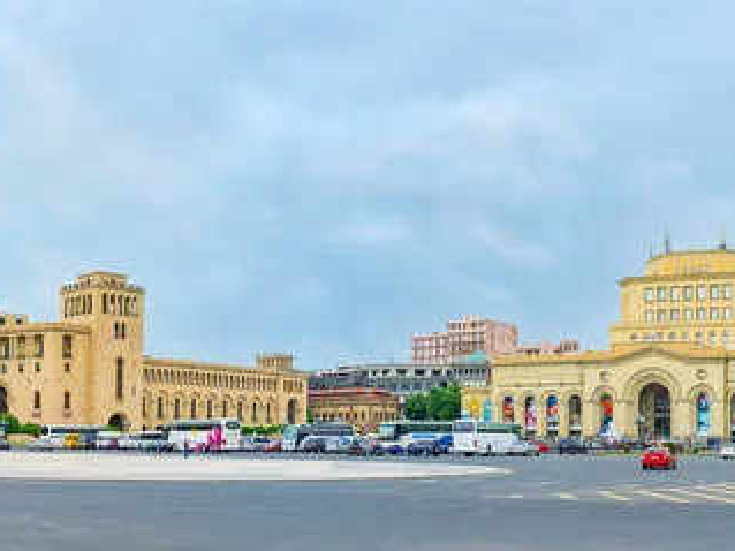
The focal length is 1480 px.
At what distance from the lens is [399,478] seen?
163 ft

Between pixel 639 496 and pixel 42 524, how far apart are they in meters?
16.4

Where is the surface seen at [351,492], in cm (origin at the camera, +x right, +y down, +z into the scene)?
(-44, 585, 3995)

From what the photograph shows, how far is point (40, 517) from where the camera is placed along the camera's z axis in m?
29.8

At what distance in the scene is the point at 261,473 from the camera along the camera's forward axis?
52113mm

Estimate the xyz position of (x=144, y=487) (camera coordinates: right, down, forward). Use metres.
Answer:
(-6.51, 6.18, 42.88)

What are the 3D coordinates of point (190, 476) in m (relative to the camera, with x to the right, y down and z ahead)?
(-5.97, 6.75, 49.59)

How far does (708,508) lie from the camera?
32.8 m

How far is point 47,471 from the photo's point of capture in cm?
5545

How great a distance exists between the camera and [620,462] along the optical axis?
77057 mm

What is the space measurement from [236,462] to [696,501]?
36.4 m

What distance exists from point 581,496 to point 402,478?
41.1ft

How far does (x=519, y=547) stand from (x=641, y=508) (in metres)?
10.1

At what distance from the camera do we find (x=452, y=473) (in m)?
54.1

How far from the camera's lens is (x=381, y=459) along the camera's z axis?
7602 centimetres

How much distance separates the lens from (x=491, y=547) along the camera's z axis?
23.5 metres
